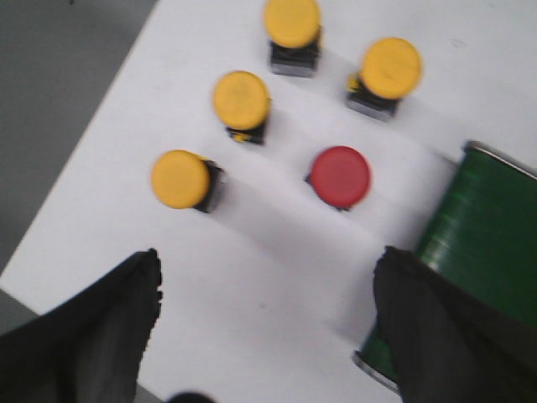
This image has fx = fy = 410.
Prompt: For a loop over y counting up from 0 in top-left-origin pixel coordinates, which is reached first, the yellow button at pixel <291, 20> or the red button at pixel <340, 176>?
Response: the yellow button

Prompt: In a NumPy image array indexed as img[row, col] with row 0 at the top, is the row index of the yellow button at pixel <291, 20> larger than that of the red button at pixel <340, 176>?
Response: no

